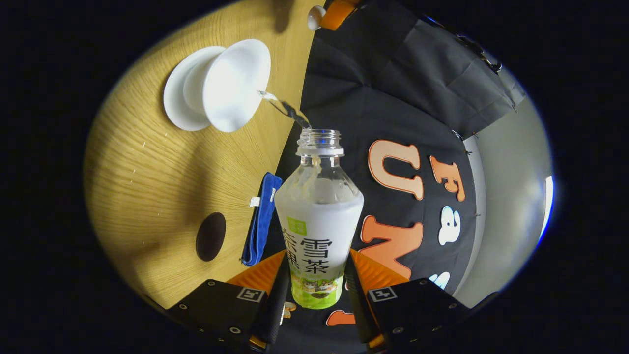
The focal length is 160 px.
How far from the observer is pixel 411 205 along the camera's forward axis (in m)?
0.542

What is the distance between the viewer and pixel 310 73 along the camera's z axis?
1.921 ft

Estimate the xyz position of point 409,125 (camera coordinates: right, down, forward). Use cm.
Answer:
(49.9, -33.5, 69.0)

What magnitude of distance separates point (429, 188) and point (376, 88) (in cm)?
63.4

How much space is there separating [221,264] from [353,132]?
2.177ft

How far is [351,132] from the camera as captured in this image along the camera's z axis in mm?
621

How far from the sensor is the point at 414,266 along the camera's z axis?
44.9 cm

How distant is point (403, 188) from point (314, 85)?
0.644 metres

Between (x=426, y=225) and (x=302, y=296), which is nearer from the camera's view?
(x=302, y=296)

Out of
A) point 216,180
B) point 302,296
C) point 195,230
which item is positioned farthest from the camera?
point 216,180

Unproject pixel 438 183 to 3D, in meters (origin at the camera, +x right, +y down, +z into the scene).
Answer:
(0.616, 0.012, 0.618)

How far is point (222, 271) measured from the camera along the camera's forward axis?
0.223 meters

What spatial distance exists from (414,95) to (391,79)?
0.193m

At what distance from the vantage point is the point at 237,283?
0.073 meters

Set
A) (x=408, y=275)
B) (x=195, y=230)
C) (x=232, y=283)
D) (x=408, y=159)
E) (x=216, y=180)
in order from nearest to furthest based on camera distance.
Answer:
(x=232, y=283) → (x=195, y=230) → (x=216, y=180) → (x=408, y=275) → (x=408, y=159)

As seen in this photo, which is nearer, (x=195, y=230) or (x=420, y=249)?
(x=195, y=230)

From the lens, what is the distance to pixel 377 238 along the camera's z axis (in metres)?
0.477

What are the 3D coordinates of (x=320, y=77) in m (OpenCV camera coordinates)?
(0.024, -0.555, 0.602)

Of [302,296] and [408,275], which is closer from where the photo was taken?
[302,296]

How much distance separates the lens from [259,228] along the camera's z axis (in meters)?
0.378

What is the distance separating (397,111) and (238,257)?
96.0cm

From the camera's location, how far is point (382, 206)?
1.731 ft

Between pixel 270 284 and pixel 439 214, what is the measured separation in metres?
0.775
